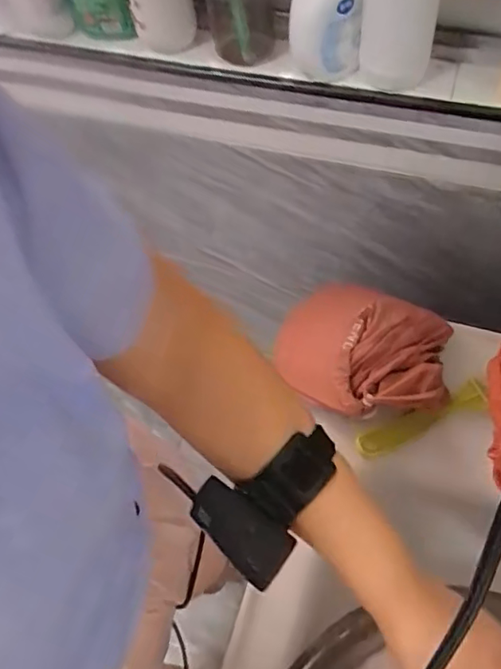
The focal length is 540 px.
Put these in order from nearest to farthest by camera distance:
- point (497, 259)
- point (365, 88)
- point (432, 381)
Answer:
1. point (432, 381)
2. point (365, 88)
3. point (497, 259)

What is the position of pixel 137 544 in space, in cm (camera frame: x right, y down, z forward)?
(-7.1, 13.3, 35.6)

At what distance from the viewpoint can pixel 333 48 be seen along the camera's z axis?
58.0cm

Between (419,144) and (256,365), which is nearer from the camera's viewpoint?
(256,365)

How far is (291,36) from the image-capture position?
0.617 m

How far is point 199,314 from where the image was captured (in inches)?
13.88

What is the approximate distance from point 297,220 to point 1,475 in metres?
0.637

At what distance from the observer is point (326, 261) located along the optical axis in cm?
88.8

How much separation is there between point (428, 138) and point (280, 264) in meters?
0.367

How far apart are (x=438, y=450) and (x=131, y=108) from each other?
0.587 metres

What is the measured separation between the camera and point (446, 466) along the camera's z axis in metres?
0.534

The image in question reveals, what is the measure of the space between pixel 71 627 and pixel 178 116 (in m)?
0.595

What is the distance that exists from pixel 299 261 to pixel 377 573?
2.054 feet

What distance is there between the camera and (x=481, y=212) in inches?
27.07

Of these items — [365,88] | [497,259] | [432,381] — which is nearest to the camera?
[432,381]

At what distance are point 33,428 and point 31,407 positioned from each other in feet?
0.035

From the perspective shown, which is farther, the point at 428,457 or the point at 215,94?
the point at 215,94

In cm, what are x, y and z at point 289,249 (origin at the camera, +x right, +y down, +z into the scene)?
(6.7, -14.1, 88.4)

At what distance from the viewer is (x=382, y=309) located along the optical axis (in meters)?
0.575

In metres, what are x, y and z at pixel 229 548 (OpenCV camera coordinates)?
(-0.012, 0.134, 0.344)

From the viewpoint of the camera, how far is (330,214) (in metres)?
0.784

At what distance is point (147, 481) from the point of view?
0.431 meters

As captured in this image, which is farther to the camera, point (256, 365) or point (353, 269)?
point (353, 269)
